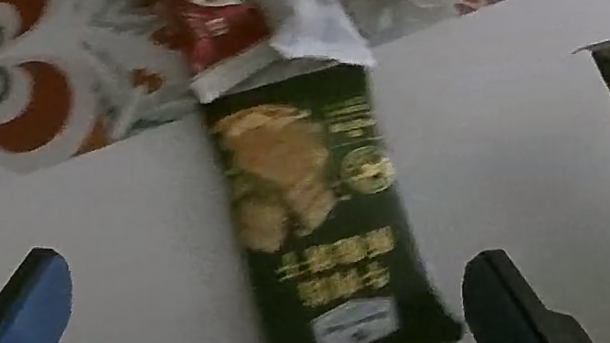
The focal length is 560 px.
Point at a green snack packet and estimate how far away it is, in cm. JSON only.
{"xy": [342, 290], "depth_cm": 13.3}
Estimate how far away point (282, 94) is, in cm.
16.6
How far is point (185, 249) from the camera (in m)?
0.15
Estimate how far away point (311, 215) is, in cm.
14.3
